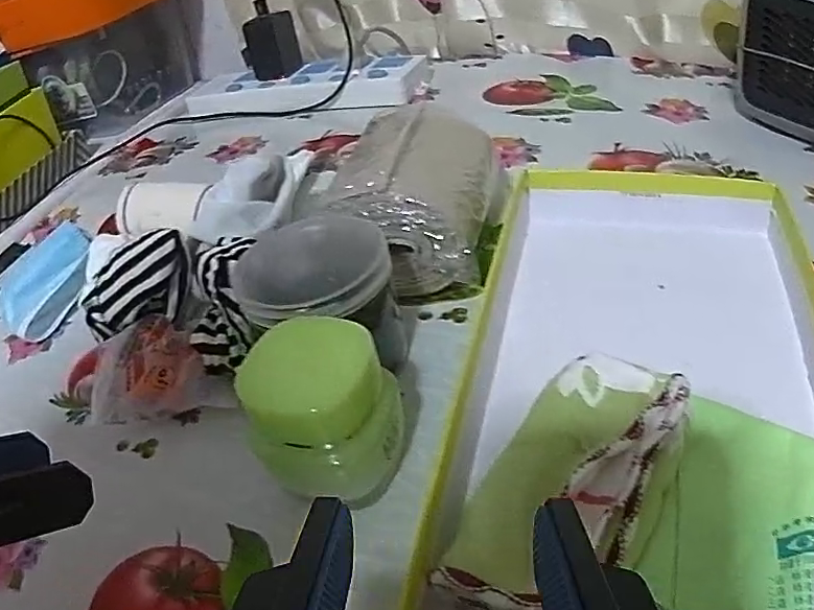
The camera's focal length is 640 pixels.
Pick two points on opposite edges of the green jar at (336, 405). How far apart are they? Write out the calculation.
Real size ≈ 5.8 cm
Endpoints: (247, 428), (399, 390)
Size in pixels = √((399 − 247)² + (428 − 390)²) = 157 px
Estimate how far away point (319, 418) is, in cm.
21.0
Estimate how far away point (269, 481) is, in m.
0.264
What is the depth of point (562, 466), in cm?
20.6
